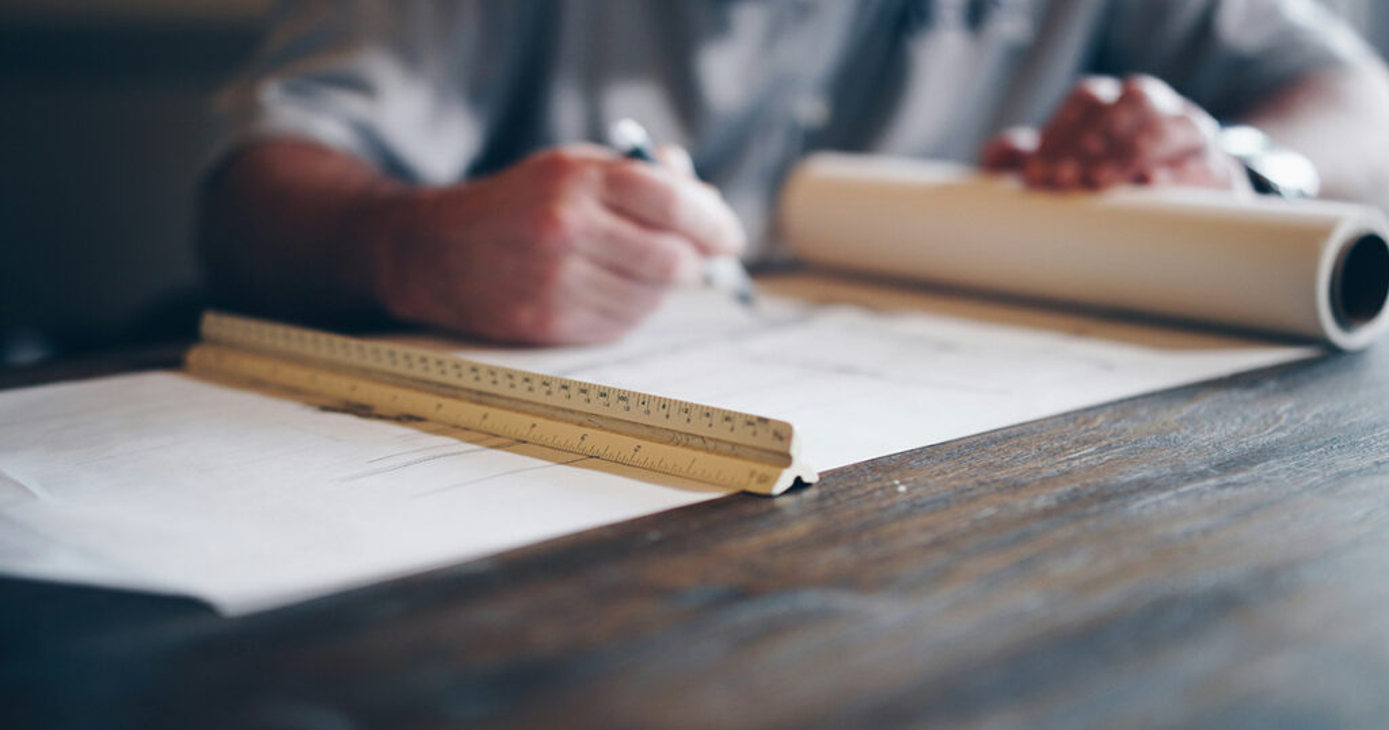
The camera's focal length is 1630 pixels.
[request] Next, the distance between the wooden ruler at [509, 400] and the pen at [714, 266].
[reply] 243mm.
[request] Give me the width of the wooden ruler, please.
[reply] 23mm.
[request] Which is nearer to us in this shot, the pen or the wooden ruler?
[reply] The wooden ruler.
